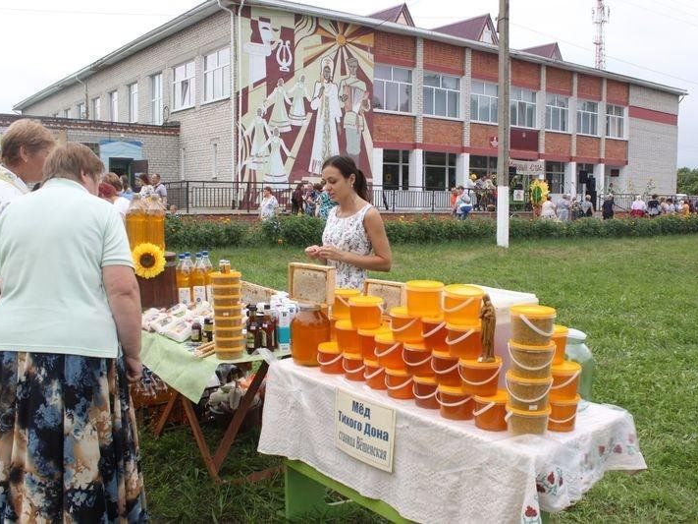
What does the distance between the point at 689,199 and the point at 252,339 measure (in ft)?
129

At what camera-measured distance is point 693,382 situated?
5.67 metres

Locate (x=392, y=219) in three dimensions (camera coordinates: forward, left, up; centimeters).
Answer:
(1914, -128, 125)

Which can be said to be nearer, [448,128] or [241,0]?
[241,0]

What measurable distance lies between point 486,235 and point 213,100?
10294 millimetres

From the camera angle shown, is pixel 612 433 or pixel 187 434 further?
pixel 187 434

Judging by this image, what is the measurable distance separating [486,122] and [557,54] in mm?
7821

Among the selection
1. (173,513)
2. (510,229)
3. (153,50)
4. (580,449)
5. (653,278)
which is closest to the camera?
(580,449)

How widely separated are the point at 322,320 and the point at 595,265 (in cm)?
1239

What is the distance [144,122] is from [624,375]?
24.7m

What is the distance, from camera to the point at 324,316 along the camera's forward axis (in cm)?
311

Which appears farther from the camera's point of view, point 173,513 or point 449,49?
point 449,49

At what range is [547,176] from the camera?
32263 millimetres

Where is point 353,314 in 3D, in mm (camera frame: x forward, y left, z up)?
(2869, -22, -231)

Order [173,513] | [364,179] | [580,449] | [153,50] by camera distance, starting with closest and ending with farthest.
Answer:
[580,449] < [173,513] < [364,179] < [153,50]

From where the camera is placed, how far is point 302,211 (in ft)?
61.0

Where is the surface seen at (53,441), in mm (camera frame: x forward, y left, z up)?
(2492, 1135, -690)

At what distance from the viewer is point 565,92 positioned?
31194 millimetres

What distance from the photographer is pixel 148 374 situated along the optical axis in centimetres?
472

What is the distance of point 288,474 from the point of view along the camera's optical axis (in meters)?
3.28

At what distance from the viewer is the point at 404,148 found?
989 inches

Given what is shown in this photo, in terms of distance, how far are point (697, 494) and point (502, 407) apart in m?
2.34

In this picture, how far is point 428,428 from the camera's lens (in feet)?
7.69
